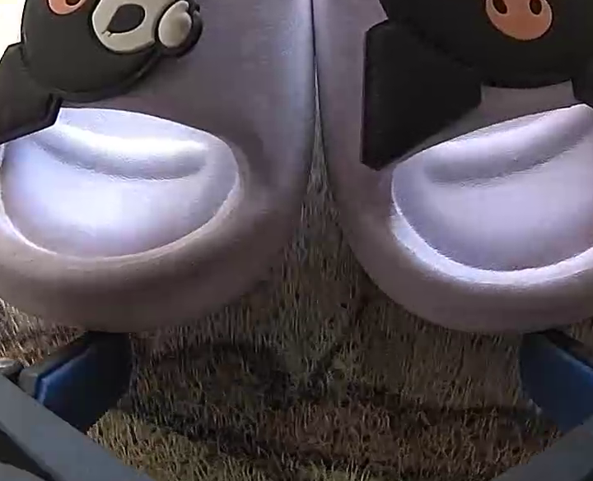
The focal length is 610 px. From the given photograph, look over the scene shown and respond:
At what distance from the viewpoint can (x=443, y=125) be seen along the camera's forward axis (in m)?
0.119

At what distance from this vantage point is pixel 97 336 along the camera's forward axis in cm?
11.3

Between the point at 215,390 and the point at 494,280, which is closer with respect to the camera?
the point at 494,280

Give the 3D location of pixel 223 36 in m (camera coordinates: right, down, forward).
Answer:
(-0.014, -0.039, 0.112)

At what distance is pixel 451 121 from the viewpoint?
0.390ft

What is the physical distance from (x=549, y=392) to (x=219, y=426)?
10.4 cm

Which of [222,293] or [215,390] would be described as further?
[215,390]

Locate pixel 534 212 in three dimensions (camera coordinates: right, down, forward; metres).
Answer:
(0.048, -0.005, 0.118)

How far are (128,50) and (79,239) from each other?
0.122 ft

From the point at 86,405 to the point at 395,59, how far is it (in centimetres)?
9.2

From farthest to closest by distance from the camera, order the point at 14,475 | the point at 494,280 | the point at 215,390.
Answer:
the point at 215,390, the point at 494,280, the point at 14,475

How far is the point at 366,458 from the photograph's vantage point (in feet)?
0.557

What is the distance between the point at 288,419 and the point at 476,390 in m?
0.057

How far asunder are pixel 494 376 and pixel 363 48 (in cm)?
10.8

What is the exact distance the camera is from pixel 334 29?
0.129 m

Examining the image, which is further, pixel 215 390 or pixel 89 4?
pixel 215 390

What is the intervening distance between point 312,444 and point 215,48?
116 millimetres

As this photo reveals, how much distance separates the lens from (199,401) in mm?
184

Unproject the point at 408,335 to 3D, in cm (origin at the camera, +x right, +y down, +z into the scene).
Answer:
(3.5, 3.0, 18.8)

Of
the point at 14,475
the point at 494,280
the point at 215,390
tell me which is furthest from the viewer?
the point at 215,390

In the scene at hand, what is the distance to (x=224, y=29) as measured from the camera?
113 millimetres

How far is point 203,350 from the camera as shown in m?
0.192

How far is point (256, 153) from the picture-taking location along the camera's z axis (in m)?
0.109
